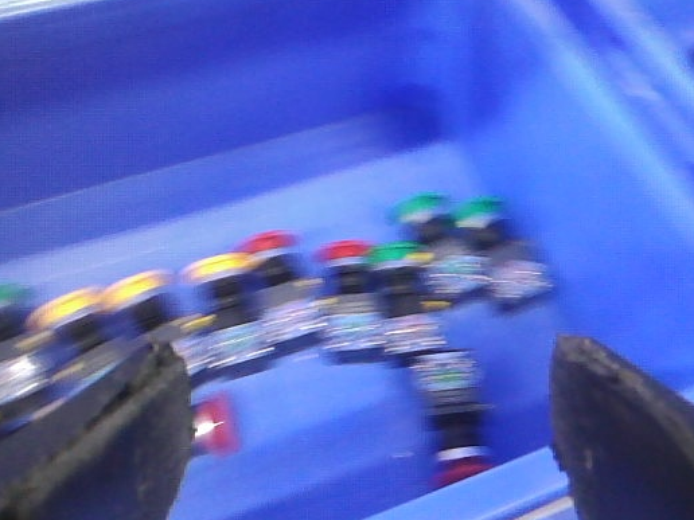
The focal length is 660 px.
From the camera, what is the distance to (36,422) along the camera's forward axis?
0.09 meters

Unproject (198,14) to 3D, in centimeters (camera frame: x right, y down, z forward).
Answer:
(-8.7, -14.4, 38.6)

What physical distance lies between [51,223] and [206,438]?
0.628 feet

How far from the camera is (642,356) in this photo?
1.213 ft

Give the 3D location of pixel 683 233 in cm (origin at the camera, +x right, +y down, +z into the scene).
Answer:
(15.6, -1.3, 30.5)

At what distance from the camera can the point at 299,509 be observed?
391mm

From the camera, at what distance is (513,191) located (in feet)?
1.47

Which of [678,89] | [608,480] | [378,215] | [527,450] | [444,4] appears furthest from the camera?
[378,215]

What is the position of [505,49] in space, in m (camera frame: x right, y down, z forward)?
(0.096, -0.129, 0.399)

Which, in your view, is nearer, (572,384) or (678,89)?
(572,384)

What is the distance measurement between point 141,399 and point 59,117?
367 millimetres

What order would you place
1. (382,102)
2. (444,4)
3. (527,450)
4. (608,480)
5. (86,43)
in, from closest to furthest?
(608,480) → (86,43) → (527,450) → (444,4) → (382,102)

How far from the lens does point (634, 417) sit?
86 millimetres

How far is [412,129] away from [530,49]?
0.16 m

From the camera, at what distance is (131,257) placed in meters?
0.46

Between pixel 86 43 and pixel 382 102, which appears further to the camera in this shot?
pixel 382 102

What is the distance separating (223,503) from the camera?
0.39 metres

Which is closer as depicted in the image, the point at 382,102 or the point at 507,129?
the point at 507,129

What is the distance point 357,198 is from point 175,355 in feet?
1.27

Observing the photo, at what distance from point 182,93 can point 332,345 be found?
0.19 m

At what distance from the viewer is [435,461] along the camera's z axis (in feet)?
1.32

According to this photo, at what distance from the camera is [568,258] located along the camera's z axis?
0.41 meters

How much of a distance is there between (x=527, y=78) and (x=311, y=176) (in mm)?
180
